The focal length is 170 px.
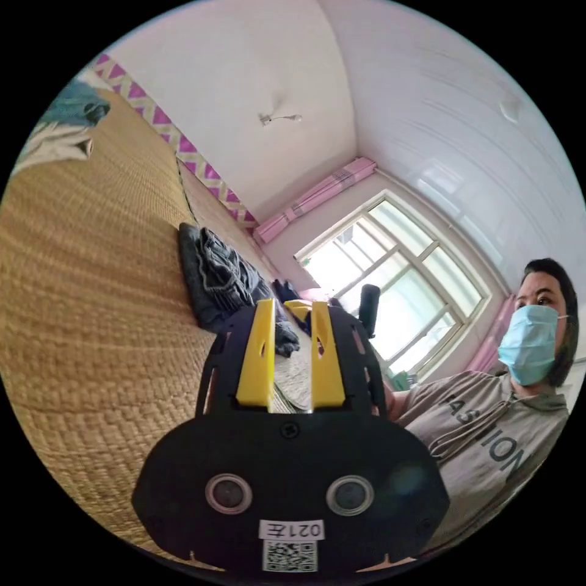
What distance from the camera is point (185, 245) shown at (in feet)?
1.16

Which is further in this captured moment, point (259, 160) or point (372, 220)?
point (372, 220)

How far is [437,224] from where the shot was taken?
2383mm

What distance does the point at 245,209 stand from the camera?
275.1 cm

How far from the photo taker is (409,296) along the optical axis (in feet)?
8.57

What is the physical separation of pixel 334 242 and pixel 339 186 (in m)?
1.16

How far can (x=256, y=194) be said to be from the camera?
262.9cm

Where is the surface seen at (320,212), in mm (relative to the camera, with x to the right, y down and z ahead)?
(491, -1635, 3031)

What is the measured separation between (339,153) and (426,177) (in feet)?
5.81

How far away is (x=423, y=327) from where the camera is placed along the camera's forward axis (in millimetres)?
2442

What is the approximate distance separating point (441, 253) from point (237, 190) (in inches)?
149.94

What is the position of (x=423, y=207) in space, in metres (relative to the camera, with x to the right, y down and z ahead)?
(2.514, -1.764, 2.508)

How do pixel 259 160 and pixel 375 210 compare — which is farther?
pixel 375 210

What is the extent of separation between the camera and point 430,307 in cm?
246.9

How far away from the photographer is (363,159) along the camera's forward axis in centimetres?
283.6

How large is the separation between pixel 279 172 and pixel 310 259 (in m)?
1.66

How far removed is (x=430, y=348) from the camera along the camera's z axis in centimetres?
238.1

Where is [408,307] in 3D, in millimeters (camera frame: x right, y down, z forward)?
(1950, 154, 2593)

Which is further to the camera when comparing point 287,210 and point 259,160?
point 287,210

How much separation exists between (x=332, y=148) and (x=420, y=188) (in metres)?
1.88

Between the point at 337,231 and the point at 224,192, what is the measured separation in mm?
2076
